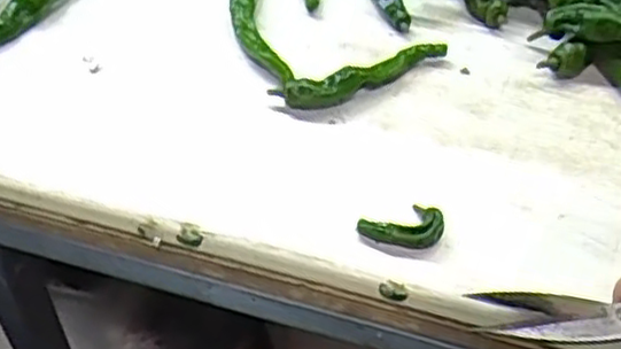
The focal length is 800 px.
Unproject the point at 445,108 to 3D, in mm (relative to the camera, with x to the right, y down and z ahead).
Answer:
(97, -47, 571)

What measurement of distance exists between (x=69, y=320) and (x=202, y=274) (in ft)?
1.67

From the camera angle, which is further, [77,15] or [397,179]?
[77,15]

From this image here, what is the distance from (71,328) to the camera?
934 millimetres

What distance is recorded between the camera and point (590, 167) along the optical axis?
536 mm

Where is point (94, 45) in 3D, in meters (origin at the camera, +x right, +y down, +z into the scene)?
(-0.163, -0.097, 0.615)

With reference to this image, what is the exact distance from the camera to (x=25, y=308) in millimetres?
614

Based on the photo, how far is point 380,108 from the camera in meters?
0.56

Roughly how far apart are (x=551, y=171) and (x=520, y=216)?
4.9 cm

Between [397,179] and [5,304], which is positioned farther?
[5,304]

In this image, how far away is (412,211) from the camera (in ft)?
1.65

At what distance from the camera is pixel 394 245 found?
1.577ft

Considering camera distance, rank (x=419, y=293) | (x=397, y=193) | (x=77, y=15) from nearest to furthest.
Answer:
(x=419, y=293) < (x=397, y=193) < (x=77, y=15)

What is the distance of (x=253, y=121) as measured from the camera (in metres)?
0.58

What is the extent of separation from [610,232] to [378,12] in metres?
0.25

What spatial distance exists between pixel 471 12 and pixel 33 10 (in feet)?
1.11

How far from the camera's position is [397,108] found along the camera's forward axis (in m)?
0.56

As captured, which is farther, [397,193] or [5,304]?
[5,304]

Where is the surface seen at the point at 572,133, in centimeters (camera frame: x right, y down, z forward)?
(18.4, -2.9, 55.6)

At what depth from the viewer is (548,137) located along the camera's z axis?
1.806 feet

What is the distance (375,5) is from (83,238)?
29.4 cm

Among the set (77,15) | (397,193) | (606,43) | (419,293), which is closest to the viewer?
(419,293)
